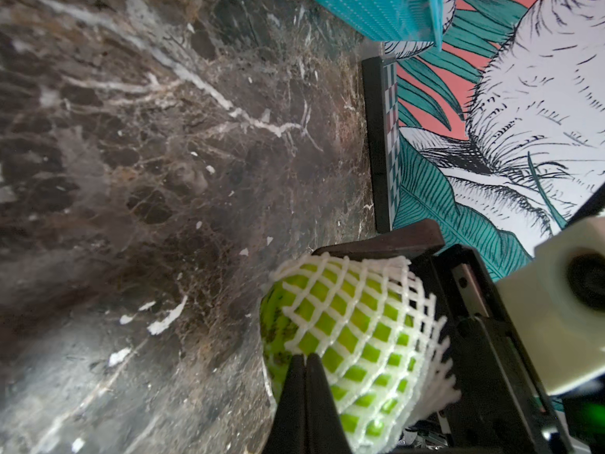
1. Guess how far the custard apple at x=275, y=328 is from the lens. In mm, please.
116 mm
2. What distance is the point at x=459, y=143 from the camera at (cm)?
56.7 cm
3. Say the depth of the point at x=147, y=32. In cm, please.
10.9 cm
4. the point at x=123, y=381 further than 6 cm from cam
Yes
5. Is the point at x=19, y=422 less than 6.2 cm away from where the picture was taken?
No
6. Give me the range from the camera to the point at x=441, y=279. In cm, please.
17.1 cm
